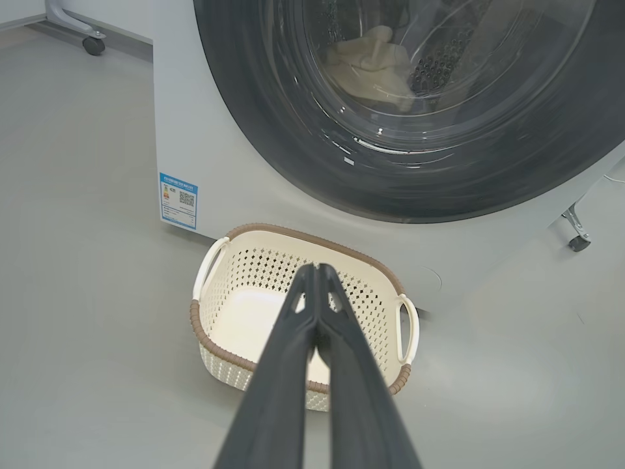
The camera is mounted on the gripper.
Of point [312, 41] and point [275, 280], the more distant from the viewpoint is point [275, 280].
Seen from the camera, point [171, 306] lies at a depth of 53.6 cm.
Seen from the camera, point [26, 221] lies at a depth of 56.2 cm.
The distance from the camera to point [426, 194] comes out to 41.5 cm.
Measured from the camera, point [427, 142] is 41.9 cm away.
